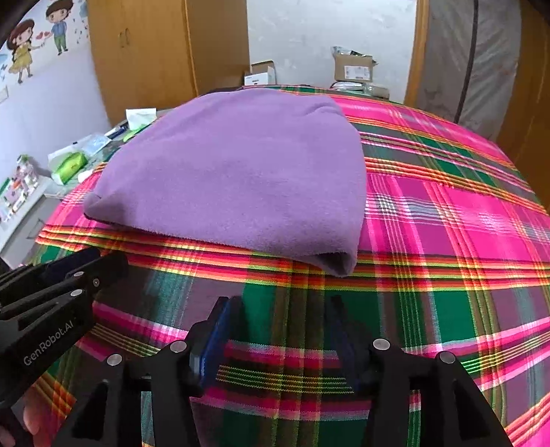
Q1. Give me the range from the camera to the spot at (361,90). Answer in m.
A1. 0.929 metres

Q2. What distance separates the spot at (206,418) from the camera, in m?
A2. 0.078 metres

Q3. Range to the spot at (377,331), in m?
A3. 0.107 metres

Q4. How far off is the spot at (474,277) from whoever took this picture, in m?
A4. 0.121 metres

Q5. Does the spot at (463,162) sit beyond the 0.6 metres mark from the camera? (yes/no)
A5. No

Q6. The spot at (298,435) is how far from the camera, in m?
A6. 0.072 metres

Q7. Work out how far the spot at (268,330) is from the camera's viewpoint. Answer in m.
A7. 0.113 metres

